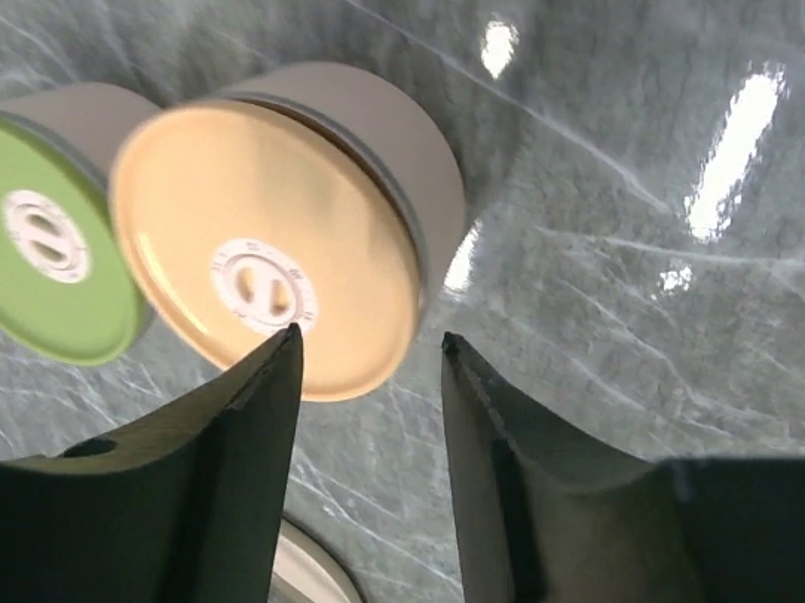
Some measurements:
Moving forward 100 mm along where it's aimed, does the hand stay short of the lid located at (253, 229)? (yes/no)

No

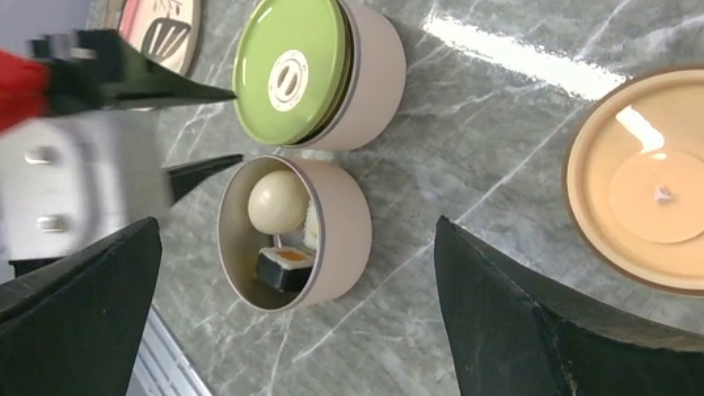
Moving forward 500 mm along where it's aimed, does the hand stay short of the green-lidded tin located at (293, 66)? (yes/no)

No

